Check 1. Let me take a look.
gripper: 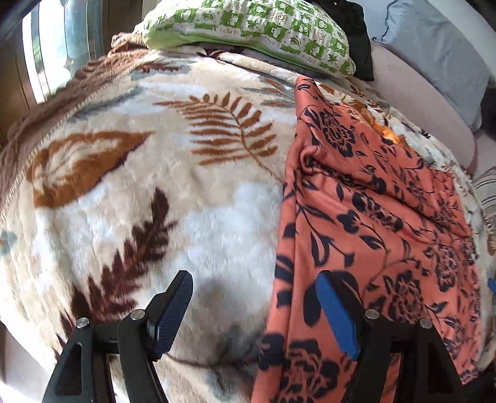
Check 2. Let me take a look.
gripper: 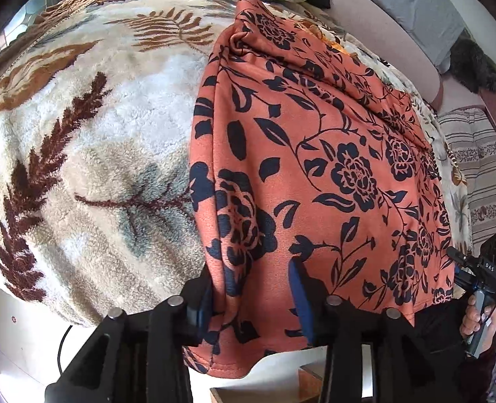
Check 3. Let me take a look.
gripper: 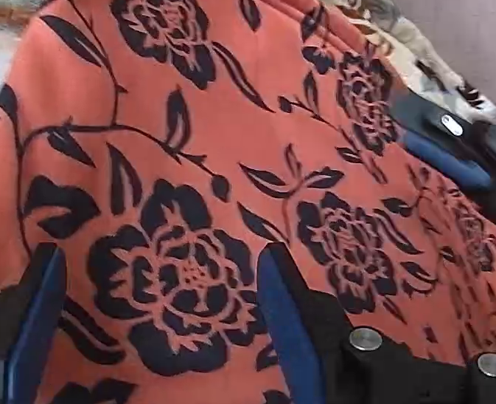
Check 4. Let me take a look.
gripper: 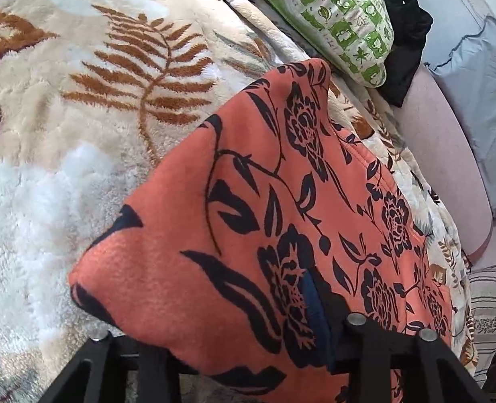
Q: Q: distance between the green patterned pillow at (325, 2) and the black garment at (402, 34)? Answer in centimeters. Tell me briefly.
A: Around 28 centimeters.
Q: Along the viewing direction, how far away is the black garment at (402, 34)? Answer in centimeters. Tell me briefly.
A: Looks like 40 centimeters.
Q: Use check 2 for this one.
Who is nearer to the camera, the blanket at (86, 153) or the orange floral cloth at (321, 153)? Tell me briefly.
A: The blanket.
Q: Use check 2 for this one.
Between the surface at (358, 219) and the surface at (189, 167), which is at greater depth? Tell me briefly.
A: It's the surface at (358, 219).
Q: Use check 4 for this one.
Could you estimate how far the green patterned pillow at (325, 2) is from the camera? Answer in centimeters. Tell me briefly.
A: The green patterned pillow at (325, 2) sits about 28 centimeters away.
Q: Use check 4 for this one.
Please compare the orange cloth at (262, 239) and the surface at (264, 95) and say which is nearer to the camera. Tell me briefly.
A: It looks like the orange cloth at (262, 239) is nearer.
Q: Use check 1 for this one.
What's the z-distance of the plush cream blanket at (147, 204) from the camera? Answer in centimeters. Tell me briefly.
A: It's roughly 15 centimeters from the lens.
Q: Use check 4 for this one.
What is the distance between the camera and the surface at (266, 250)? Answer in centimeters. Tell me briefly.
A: Depth: 10 centimeters.
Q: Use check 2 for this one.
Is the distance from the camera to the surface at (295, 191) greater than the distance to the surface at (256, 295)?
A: Yep.
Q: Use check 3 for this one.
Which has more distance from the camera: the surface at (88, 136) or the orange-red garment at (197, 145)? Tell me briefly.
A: The orange-red garment at (197, 145) is more distant.
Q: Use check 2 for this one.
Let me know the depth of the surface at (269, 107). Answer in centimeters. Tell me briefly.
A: That's 15 centimeters.
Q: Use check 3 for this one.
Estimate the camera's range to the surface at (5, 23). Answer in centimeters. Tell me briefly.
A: 17 centimeters from the camera.
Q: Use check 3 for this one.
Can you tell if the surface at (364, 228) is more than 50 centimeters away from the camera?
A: Nope.
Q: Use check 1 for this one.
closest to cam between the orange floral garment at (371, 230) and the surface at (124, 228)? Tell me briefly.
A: Closer: the surface at (124, 228)
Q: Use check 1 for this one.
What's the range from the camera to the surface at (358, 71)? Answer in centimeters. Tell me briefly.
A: Maybe 44 centimeters.
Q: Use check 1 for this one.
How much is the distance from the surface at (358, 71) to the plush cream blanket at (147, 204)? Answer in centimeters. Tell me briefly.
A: Just about 62 centimeters.
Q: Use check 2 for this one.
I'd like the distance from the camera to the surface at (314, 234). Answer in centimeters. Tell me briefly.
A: 14 centimeters from the camera.
